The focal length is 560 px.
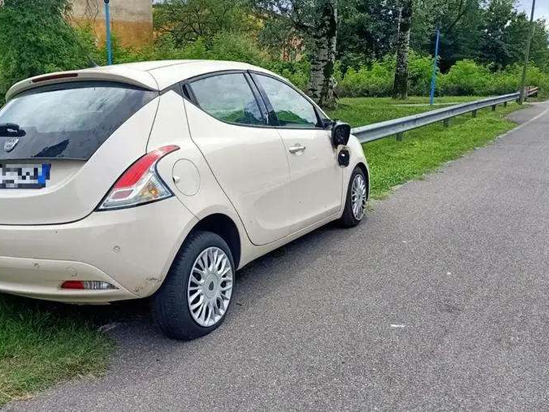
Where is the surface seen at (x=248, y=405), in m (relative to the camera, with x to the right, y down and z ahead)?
(-0.14, 1.02, 2.86)

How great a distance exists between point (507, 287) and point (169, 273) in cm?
268

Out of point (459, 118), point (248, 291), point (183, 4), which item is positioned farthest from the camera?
point (183, 4)

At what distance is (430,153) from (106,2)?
9.35m

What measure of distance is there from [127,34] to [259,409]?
45047 mm

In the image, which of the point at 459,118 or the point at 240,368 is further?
the point at 459,118

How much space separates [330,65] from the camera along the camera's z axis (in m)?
18.8

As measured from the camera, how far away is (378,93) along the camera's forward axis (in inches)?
1335

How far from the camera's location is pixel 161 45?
36194 mm

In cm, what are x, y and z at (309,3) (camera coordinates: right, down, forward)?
(103, -608, 1691)

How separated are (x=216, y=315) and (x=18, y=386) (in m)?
1.26

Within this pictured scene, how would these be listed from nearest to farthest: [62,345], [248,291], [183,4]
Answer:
1. [62,345]
2. [248,291]
3. [183,4]

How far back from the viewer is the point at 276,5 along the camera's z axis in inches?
688

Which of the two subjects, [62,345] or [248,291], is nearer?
[62,345]

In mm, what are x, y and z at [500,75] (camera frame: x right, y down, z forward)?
(16775, -9648, 42264)

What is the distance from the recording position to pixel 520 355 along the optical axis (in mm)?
3373

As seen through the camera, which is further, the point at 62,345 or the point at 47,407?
the point at 62,345

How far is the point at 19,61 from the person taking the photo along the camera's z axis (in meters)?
15.1

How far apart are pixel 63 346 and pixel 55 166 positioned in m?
1.07

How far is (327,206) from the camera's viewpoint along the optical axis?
208 inches

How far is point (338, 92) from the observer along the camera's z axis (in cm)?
3388

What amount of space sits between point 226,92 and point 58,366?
7.24 feet

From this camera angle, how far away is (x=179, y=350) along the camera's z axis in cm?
341
